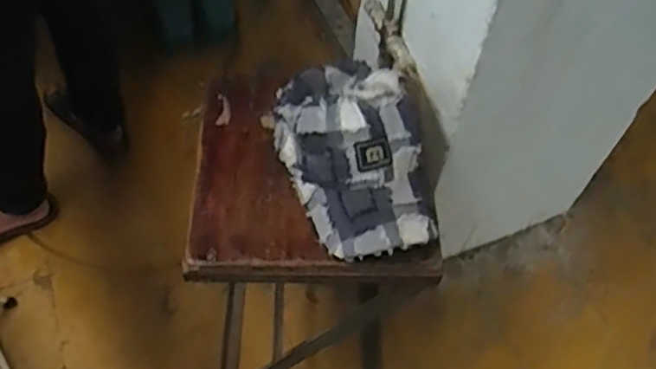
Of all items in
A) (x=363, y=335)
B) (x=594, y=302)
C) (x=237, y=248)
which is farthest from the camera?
(x=594, y=302)

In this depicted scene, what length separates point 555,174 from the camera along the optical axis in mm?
1188

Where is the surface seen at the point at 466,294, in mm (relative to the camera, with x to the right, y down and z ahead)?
(272, 217, 1283)

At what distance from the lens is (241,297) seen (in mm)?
1223

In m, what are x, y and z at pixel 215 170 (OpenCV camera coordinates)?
(-0.140, -0.018, 0.811)

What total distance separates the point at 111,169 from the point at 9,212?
8.49 inches

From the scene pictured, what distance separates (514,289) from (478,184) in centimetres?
29.8

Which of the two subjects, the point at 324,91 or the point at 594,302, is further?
the point at 594,302

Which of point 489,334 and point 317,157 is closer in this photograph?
point 317,157

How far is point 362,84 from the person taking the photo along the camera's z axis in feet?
2.61

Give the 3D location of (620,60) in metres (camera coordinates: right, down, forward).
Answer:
(0.433, -0.184, 0.965)

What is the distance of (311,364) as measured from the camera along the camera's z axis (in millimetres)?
1188

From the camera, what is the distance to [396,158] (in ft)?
2.43

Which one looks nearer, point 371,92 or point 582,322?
point 371,92

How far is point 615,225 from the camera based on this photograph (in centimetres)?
141.2

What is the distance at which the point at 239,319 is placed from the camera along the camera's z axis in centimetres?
120.5

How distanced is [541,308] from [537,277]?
0.07 m

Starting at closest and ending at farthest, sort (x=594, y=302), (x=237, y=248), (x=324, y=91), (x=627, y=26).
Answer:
(x=237, y=248) < (x=324, y=91) < (x=627, y=26) < (x=594, y=302)

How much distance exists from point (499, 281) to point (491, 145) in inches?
15.31

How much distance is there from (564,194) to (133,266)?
86.8 centimetres

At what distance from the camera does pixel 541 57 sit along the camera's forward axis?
0.88 metres

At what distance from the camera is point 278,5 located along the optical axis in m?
1.77

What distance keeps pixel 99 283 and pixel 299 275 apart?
669 millimetres
